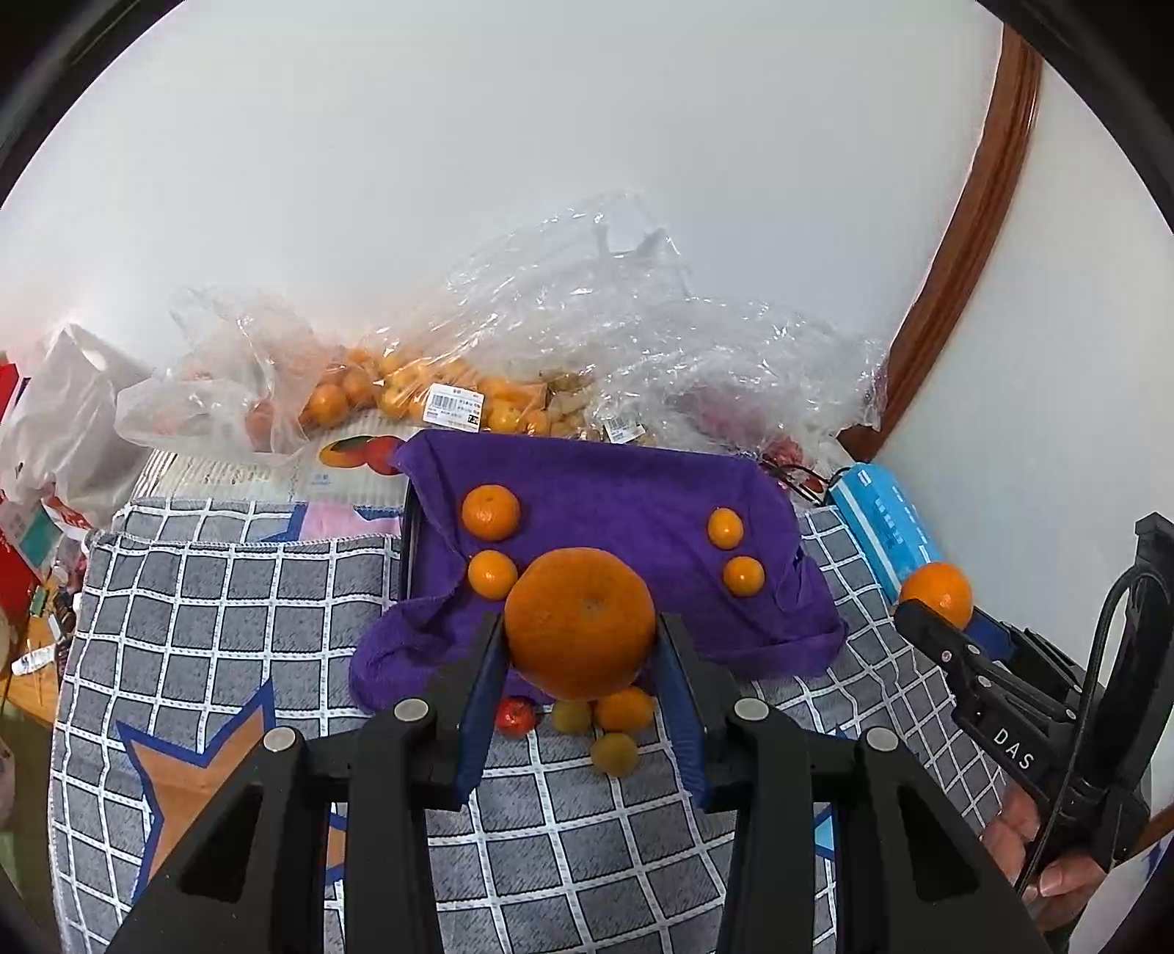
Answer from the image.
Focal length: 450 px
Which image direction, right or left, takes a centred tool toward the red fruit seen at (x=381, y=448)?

Left.

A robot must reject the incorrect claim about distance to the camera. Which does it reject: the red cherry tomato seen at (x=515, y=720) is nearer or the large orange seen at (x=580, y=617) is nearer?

The red cherry tomato is nearer.

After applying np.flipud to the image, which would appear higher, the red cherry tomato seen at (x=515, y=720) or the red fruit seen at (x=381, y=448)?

The red cherry tomato.

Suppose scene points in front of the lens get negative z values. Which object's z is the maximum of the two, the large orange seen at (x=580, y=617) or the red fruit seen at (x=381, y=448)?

The large orange.

